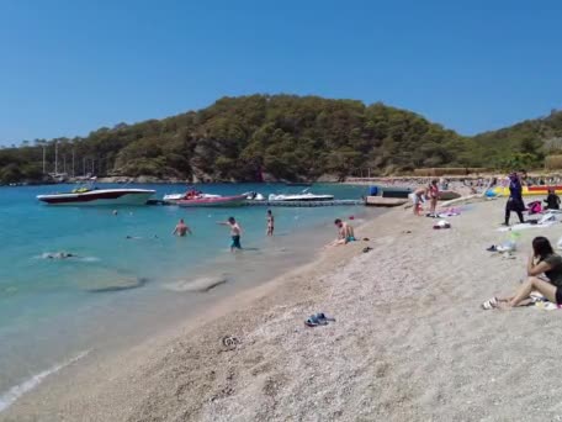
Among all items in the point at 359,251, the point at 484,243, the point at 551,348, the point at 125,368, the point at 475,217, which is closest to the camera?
the point at 551,348

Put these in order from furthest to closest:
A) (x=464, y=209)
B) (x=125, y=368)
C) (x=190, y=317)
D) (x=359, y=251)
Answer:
1. (x=464, y=209)
2. (x=359, y=251)
3. (x=190, y=317)
4. (x=125, y=368)

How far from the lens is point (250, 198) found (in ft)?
153

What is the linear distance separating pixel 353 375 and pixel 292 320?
2535 millimetres

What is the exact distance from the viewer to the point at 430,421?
3800 millimetres

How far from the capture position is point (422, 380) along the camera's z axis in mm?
4558

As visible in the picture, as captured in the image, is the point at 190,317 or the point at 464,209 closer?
the point at 190,317

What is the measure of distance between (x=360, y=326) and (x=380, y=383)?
2.00 m

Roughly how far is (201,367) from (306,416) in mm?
2029

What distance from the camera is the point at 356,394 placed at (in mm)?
4516

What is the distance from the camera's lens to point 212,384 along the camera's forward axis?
5.34 meters

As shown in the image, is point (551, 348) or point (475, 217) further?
point (475, 217)

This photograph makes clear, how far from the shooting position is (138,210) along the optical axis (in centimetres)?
4240

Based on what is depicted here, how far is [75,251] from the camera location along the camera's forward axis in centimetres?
1924

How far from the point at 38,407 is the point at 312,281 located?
640 cm

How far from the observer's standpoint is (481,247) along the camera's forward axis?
1180cm

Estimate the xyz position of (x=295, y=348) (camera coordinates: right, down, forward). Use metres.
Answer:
(0.16, 1.58, 6.05)

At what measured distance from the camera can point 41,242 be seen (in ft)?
73.7

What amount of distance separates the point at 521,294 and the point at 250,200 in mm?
39514

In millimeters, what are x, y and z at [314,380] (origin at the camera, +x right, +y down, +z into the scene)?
(320, 1603, 4961)

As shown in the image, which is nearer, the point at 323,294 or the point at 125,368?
the point at 125,368

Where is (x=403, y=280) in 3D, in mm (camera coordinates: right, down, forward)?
(2228, 1266, 9550)

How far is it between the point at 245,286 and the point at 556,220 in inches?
350
